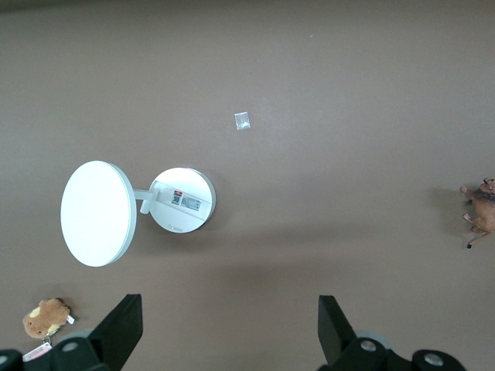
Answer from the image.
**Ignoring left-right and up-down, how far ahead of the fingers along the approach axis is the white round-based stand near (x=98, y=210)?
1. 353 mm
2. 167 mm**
2

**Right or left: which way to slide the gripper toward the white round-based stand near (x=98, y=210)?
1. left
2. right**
1

